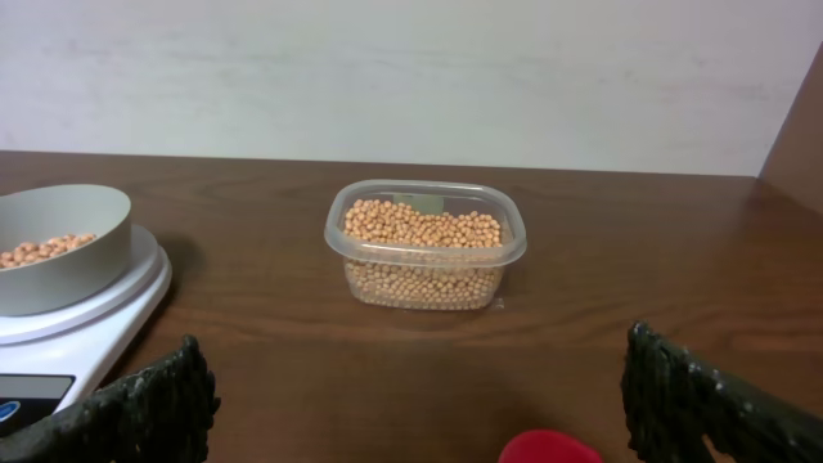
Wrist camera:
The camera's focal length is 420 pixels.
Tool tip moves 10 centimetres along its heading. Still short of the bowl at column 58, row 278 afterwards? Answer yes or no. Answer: yes
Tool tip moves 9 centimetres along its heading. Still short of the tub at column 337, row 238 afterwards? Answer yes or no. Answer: yes
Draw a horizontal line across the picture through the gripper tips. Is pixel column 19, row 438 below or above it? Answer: below
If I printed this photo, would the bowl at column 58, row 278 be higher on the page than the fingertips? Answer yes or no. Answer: yes
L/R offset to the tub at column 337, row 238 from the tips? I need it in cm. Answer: 5.4 centimetres to the left
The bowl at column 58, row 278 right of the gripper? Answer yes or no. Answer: no
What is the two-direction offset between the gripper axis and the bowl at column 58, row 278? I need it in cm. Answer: 22.5 centimetres to the left, 6.7 centimetres down
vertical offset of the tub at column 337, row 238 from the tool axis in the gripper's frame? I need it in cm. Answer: 6.4 centimetres down
